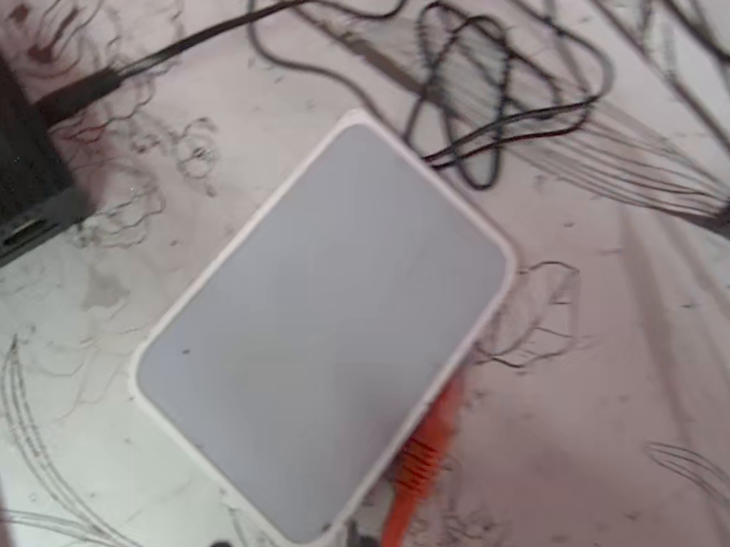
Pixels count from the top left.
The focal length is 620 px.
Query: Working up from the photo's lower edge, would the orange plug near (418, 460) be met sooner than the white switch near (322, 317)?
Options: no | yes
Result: yes
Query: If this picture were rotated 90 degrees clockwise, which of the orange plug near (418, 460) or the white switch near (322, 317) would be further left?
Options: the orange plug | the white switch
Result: the orange plug
